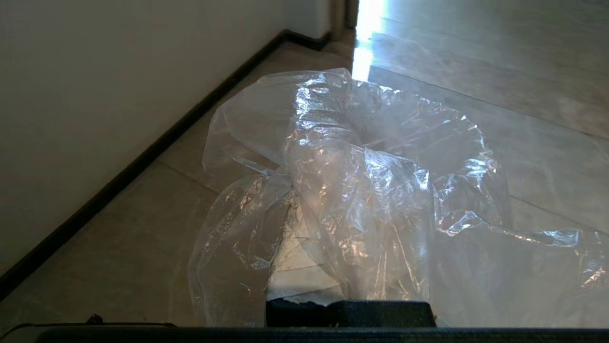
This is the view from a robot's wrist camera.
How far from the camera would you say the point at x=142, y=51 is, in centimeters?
Around 80.8 centimeters.

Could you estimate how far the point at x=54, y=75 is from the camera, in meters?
The camera is 0.655 meters from the point at x=54, y=75.

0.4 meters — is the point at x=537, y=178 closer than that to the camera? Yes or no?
No

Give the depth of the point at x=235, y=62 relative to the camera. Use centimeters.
I'd say 114.3 centimeters.

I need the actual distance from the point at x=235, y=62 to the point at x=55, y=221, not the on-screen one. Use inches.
Close to 29.4 inches.

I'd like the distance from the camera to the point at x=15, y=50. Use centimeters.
Around 58.6 centimeters.

